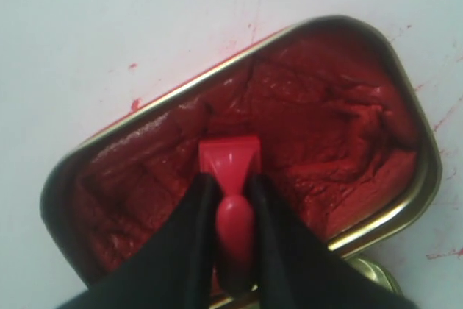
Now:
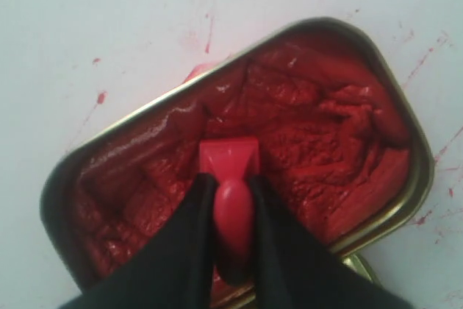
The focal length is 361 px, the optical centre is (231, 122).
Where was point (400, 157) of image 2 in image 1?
moved
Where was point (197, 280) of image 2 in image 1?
on the gripper
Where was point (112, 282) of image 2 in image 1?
on the gripper
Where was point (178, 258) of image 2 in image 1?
on the gripper
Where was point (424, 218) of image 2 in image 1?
out of view
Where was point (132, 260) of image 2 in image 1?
on the gripper
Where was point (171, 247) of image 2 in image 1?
on the gripper
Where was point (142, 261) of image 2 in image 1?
on the gripper
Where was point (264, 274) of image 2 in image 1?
on the gripper
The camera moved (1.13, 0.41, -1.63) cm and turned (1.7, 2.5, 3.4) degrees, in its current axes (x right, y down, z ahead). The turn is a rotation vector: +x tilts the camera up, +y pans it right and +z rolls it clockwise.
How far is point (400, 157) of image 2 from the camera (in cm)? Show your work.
Same point in image 1: it moved, so can't triangulate
Depth: about 13.5 cm
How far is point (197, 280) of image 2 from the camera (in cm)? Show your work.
Same point in image 1: it moves with the camera, so can't triangulate
Depth: about 7.1 cm
